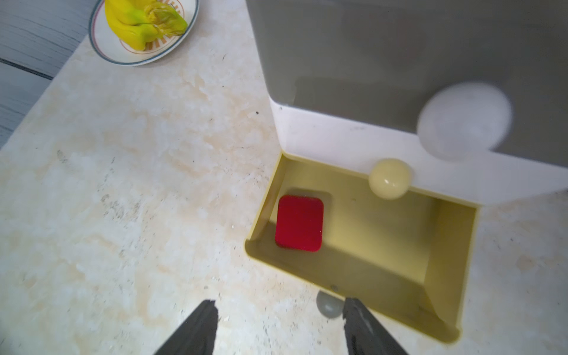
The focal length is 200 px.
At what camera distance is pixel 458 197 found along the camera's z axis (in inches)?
6.03

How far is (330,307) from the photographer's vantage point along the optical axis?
0.195 metres

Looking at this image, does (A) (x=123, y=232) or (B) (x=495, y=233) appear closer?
(B) (x=495, y=233)

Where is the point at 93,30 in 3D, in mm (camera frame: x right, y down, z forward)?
(-326, -255, 345)

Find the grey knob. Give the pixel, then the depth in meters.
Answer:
(328, 304), 0.197 meters

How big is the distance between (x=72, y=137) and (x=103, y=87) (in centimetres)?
9.2

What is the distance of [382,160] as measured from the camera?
0.463 feet

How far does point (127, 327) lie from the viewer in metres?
0.250

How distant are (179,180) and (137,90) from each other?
0.171 metres

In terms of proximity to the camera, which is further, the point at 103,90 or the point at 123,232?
the point at 103,90

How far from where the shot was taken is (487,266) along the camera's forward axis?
0.719 feet

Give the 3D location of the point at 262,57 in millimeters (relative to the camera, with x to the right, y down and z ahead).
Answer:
(-9, -60, 98)

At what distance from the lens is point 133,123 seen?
1.031ft

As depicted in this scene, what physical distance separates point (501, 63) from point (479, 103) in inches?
0.49

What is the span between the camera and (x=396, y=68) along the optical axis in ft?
0.264

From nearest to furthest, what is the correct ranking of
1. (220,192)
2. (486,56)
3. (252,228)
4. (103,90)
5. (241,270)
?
(486,56)
(252,228)
(241,270)
(220,192)
(103,90)

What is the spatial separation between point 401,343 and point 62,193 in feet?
1.624

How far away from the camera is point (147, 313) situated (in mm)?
251
